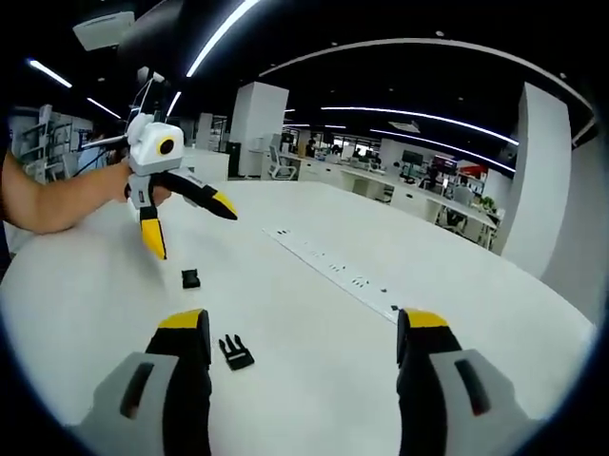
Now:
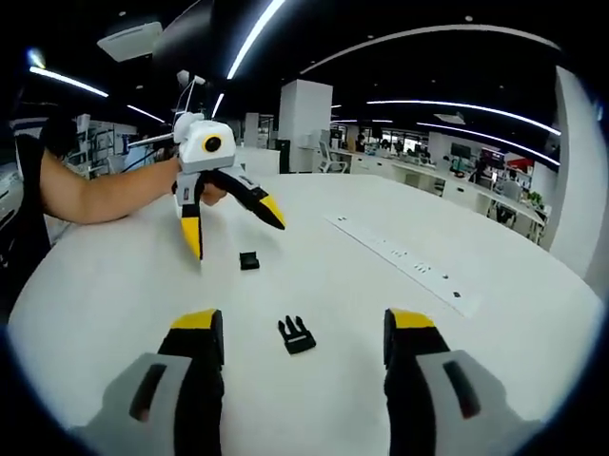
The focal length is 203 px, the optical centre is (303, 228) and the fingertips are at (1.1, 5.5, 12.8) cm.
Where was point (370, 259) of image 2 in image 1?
[308, 274]
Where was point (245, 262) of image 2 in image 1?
[187, 280]
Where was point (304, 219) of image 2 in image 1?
[246, 231]
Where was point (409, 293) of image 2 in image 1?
[347, 307]
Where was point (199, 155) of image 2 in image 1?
[153, 157]
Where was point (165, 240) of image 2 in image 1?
[119, 249]
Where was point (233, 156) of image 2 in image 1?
[181, 158]
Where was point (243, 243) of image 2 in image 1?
[185, 258]
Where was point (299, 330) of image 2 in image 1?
[238, 348]
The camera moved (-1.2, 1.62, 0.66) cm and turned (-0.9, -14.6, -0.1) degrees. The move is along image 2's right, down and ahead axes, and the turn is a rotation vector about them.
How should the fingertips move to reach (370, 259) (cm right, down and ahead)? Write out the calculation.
Same point in image 1: (308, 274)
Lens distortion: small
Without the rotation = (308, 274) rotated by (0.9, 14.6, 0.1) degrees = (361, 272)
Shift in y = 272 − 259 = 13 px
Pixels from centre = 272 − 228 = 44 px
Depth = (focal length × move down − pixels from centre × move ahead) / shift = (203 × 1.62 − 44 × 0.66) / 13 = (328.86 − 29.04) / 13 = 299.82 / 13 = 23.1 cm
Right of the camera ≈ 8.0 cm
Down from the camera ≈ 3.8 cm
From the fingertips = (right, down, depth) − fingertips = (8.0, 3.8, 23.1) − (1.1, 5.5, 12.8) = (6.9, -1.7, 10.3) cm
Between the fingers? no
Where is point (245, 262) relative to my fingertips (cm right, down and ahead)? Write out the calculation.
Same point in image 1: (187, 280)
Lens distortion: too large to triangulate
Depth by eye ≈ 20.8 cm
Right of the camera ≈ -6.1 cm
Down from the camera ≈ 3.7 cm
From the fingertips = (right, down, depth) − fingertips = (-6.1, 3.7, 20.8) − (1.1, 5.5, 12.8) = (-7.2, -1.8, 8.0) cm
Between the fingers? no
